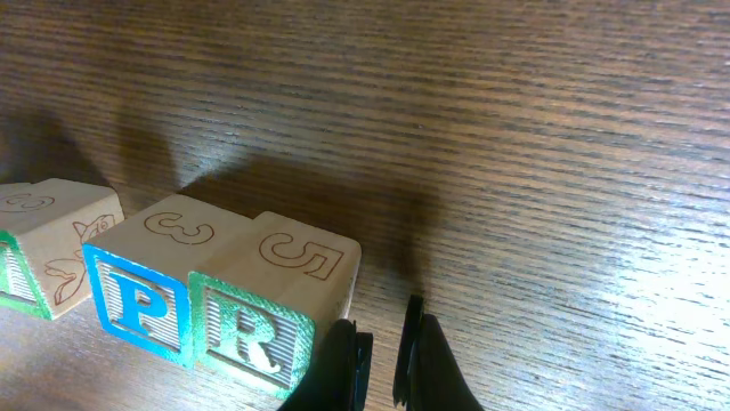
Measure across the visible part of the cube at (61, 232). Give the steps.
Actual size ≈ 4.4 cm
Edge pixels: (61, 179), (61, 314)
Size in the image = 314 − 179 = 135 px
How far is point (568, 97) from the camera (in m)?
0.070
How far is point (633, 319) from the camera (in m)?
0.084
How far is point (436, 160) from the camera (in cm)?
8.3
